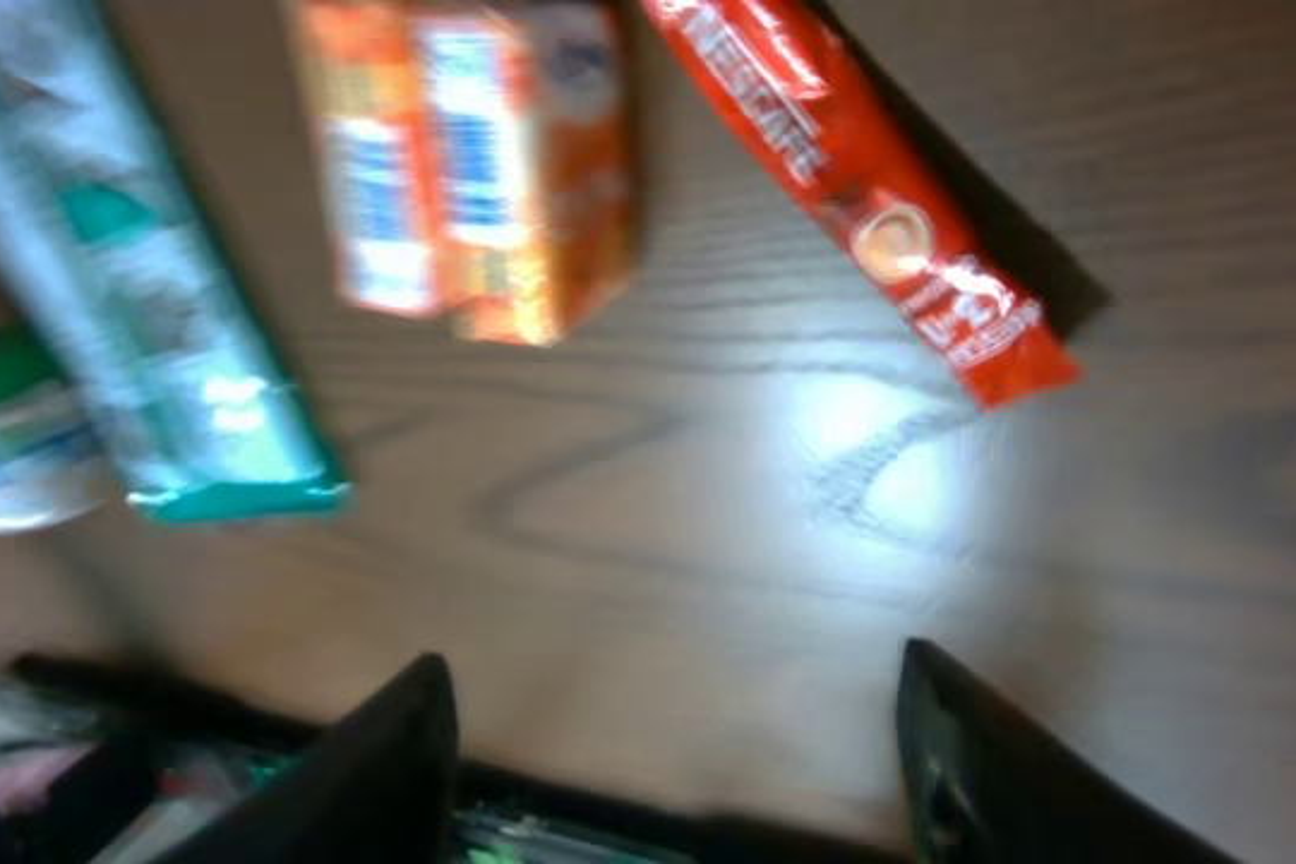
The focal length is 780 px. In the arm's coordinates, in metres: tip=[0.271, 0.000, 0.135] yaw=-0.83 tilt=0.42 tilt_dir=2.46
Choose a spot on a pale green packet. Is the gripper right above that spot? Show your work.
Pale green packet: pixel (46, 152)
Going straight down, the gripper lands at: (876, 331)
Offset right in the picture: about -0.318 m
Offset up in the picture: about 0.028 m
Picture right, in the arm's axes = (cos(yaw), sin(yaw)) = (cos(-0.83), sin(-0.83)) = (0.675, -0.738)
Picture up, in the arm's axes = (-sin(yaw), cos(yaw)) = (0.738, 0.675)
Move = offset right * picture right + offset up * picture up = -0.318 * (0.675, -0.738) + 0.028 * (0.738, 0.675) = (-0.194, 0.254) m
Target = tip + move = (0.271, 0.000) + (-0.194, 0.254) = (0.077, 0.254) m
Distance to move = sqrt((-0.194)^2 + 0.254^2) = 0.320 m
Lined up (within 0.02 m)? 0.320 >= 0.02, so no
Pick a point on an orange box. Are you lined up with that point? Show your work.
Orange box: pixel (519, 58)
Going straight down, the gripper lands at: (876, 331)
Offset right in the picture: about -0.074 m
Offset up in the picture: about 0.067 m
Picture right, in the arm's axes = (cos(yaw), sin(yaw)) = (cos(-0.83), sin(-0.83)) = (0.675, -0.738)
Picture up, in the arm's axes = (-sin(yaw), cos(yaw)) = (0.738, 0.675)
Move = offset right * picture right + offset up * picture up = -0.074 * (0.675, -0.738) + 0.067 * (0.738, 0.675) = (-0.001, 0.100) m
Target = tip + move = (0.271, 0.000) + (-0.001, 0.100) = (0.270, 0.100) m
Distance to move = sqrt((-0.001)^2 + 0.100^2) = 0.100 m
Lined up (within 0.02 m)? 0.100 >= 0.02, so no
